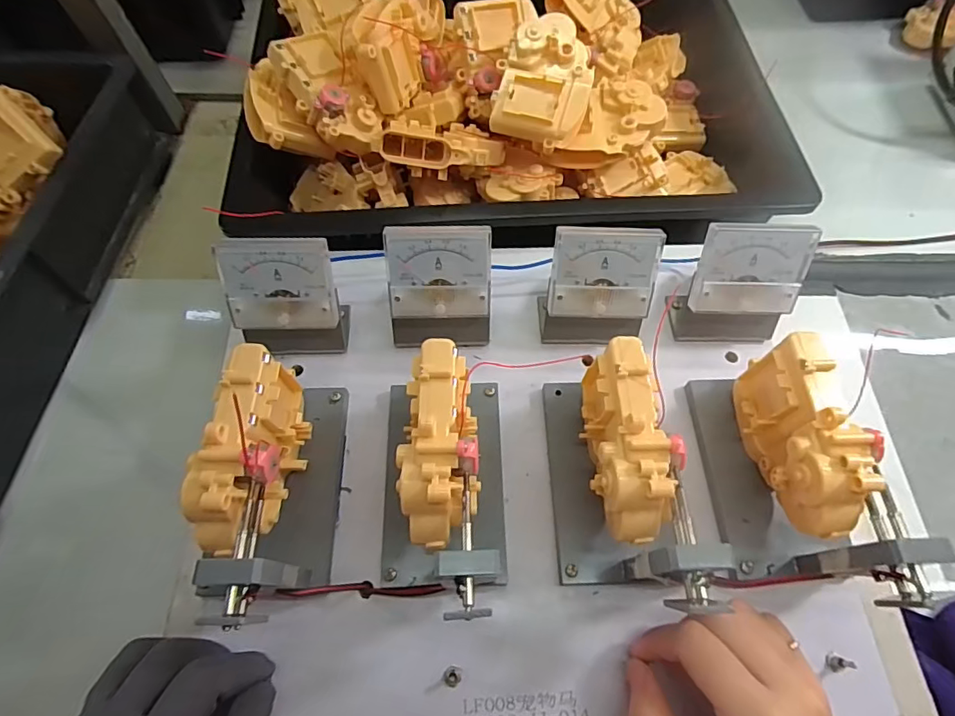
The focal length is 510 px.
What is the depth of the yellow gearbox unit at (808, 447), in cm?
26.8
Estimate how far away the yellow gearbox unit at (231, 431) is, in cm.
26.9
